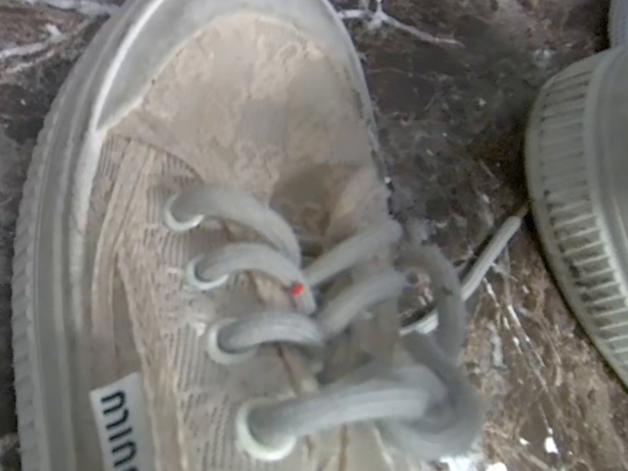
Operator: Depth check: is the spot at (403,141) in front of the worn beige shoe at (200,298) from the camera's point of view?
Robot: No.
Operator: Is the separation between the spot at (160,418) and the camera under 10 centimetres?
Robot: Yes.
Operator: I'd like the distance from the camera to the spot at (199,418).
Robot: Around 8 centimetres.
